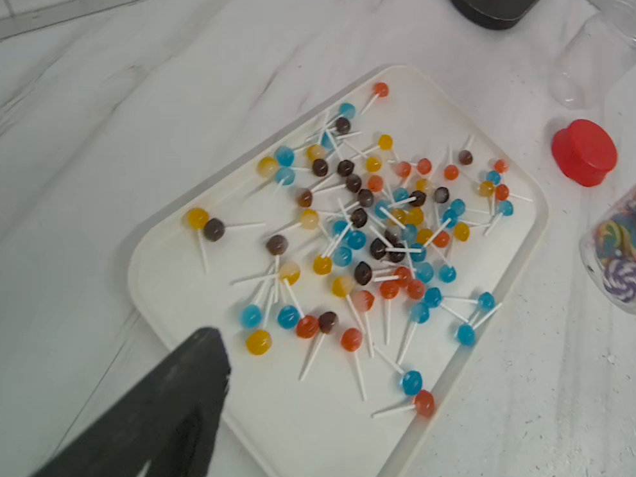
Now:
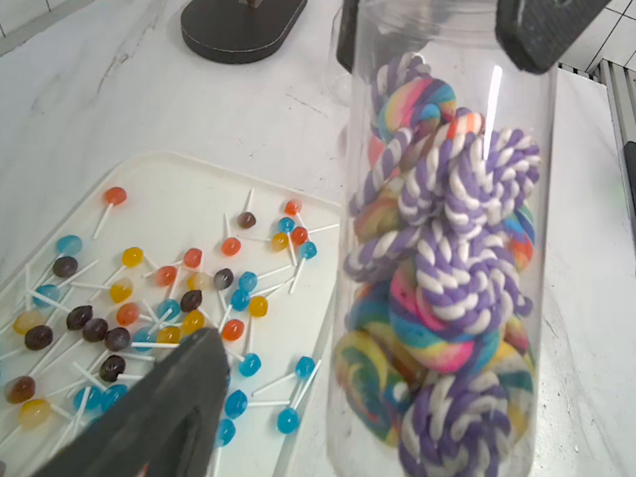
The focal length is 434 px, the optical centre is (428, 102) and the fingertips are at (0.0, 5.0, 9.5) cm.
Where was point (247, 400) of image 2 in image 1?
[441, 300]
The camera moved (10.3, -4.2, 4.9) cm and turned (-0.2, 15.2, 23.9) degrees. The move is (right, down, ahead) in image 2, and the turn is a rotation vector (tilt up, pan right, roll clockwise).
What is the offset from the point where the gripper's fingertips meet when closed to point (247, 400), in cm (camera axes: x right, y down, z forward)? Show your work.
Same point in image 1: (441, 300)
Lens distortion: small
With the camera's turn undone = (441, 300) rotated by (0.2, -15.2, -23.9) degrees = (408, 300)
Parallax in x = 408 - 247 = 161 px
Pixels from centre = 408 - 428 = -20 px
Depth = (focal length × move right - pixels from centre × move ahead) / parallax = (434 × 10.3 - (-20) × 4.9) / 161 = (4470.2 - (-98)) / 161 = 4568.2 / 161 = 28.4 cm
Right of the camera ≈ -11.9 cm
Down from the camera ≈ 18.4 cm
From the fingertips = (right, down, depth) - fingertips = (-11.9, 18.4, 28.4) - (0.0, 5.0, 9.5) = (-11.9, 13.4, 18.9) cm
Between the fingers? no
